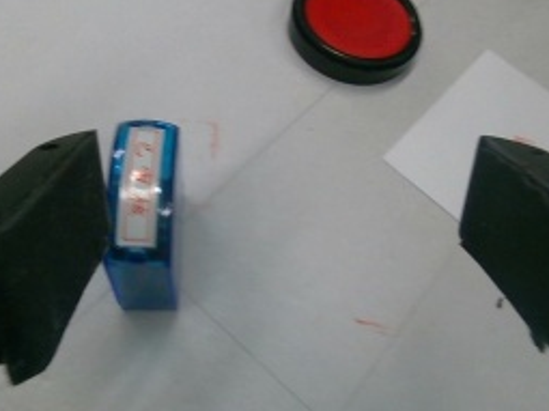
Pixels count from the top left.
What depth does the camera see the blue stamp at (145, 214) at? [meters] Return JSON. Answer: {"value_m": 0.129}
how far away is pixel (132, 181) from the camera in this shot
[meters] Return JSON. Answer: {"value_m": 0.131}
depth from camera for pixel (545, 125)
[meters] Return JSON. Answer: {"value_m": 0.241}
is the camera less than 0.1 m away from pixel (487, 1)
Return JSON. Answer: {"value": false}
